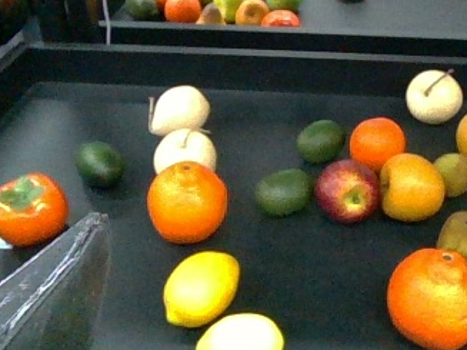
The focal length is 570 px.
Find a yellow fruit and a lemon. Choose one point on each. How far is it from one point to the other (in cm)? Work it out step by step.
Yellow fruit: pixel (413, 190), depth ~ 71.1 cm
Lemon: pixel (200, 287), depth ~ 59.5 cm
Difference in the image plane ~ 26.2 cm
Depth difference = 71.1 - 59.5 = 11.6 cm
Total distance = sqrt(difference in the image plane**2 + depth difference**2) = sqrt(26.2**2 + 11.6**2) = 28.7 cm
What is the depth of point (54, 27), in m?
1.087
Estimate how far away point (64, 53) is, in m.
1.026
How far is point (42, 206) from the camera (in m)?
0.687
